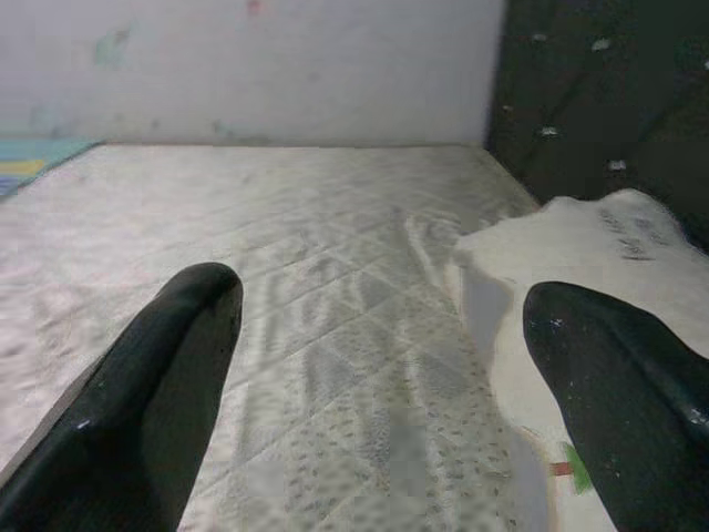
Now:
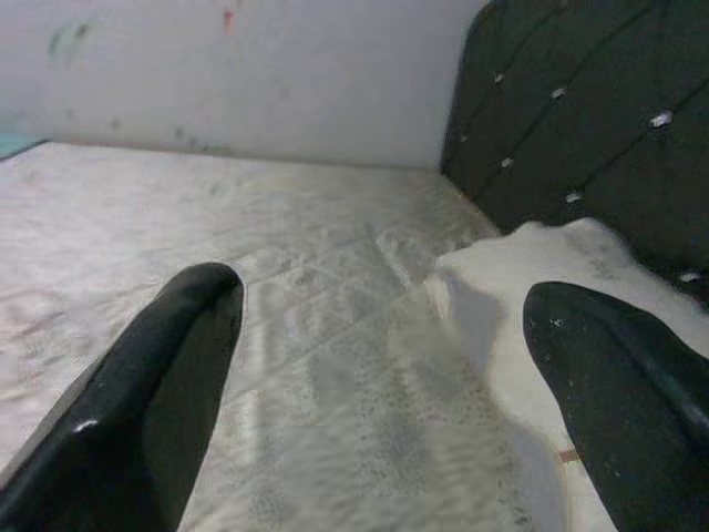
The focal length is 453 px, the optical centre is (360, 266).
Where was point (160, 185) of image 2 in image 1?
[194, 179]
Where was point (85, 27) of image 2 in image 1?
[124, 32]
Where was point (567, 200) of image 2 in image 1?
[614, 167]
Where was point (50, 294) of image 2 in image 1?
[74, 289]
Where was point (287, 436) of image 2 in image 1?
[271, 431]
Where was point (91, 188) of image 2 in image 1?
[131, 186]
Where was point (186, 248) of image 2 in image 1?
[207, 240]
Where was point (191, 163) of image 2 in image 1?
[227, 155]
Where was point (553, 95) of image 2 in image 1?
[595, 48]
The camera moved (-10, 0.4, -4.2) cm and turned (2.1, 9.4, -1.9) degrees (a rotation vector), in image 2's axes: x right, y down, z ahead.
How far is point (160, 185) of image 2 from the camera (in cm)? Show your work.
In image 1: (194, 179)
Lens distortion: small
Without the rotation = (194, 179) rotated by (-2.1, -9.4, 1.9) degrees = (108, 183)
Shift in x = 108 - 160 = -52 px
Pixels from centre = 108 - 360 = -252 px
Depth = (focal length * move right - pixels from centre * move ahead) / shift = (453 * (-10) - (-252) * (-4.2)) / (-52) = (-4530 - 1058.4) / (-52) = -5588.4 / (-52) = 107.5 cm
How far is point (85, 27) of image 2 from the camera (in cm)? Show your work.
In image 1: (124, 32)
Lens distortion: small
Without the rotation = (124, 32) rotated by (-2.1, -9.4, 1.9) degrees = (35, 20)
Shift in x = 35 - 85 = -50 px
Pixels from centre = 35 - 360 = -325 px
Depth = (focal length * move right - pixels from centre * move ahead) / shift = (453 * (-10) - (-325) * (-4.2)) / (-50) = (-4530 - 1365) / (-50) = -5895 / (-50) = 117.9 cm
